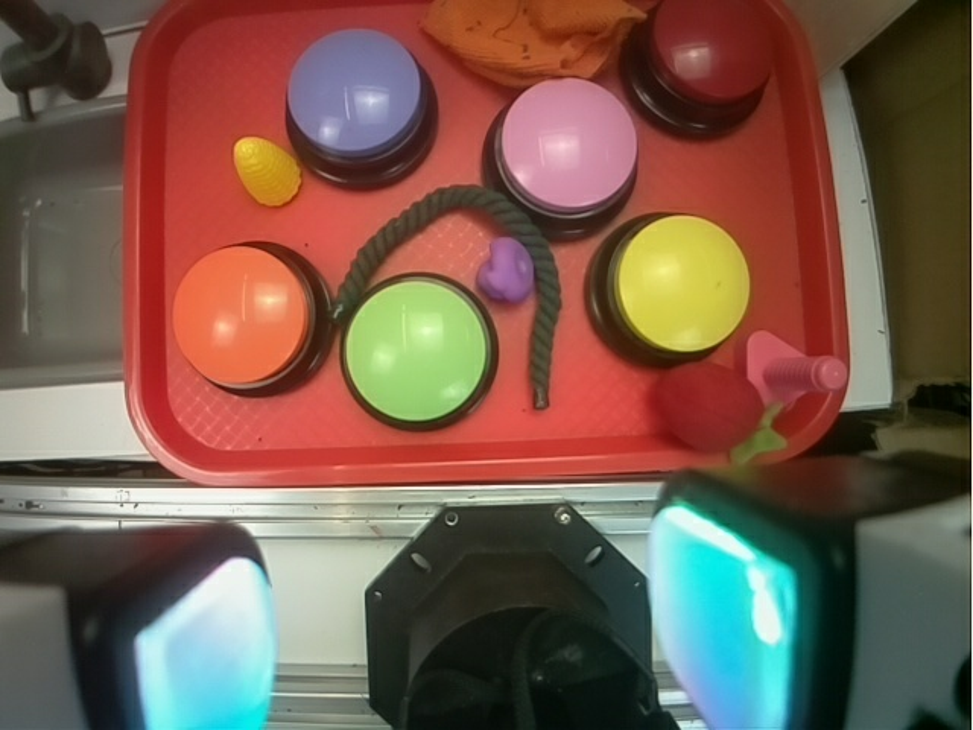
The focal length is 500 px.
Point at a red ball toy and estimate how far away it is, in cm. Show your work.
Pixel: (707, 403)
Endpoints: (657, 380), (755, 429)
Span in the image = sqrt((755 - 657)^2 + (429 - 380)^2) = 110 px
Real span: about 5.4 cm
Distance from the camera = focal length * real span / span in the image = 500 * 5.4 / 110 = 24.5 cm
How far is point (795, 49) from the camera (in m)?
0.277
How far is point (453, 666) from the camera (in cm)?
19.8
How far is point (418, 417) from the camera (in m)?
0.259
